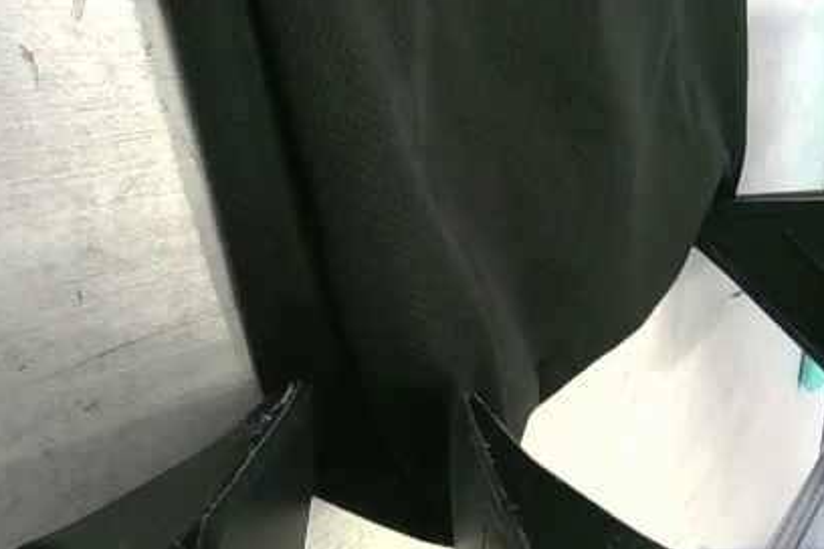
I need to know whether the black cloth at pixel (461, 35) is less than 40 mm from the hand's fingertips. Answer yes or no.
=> No
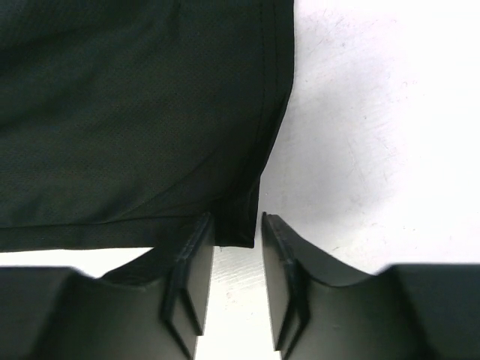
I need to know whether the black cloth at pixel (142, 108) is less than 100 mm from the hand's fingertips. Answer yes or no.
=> Yes
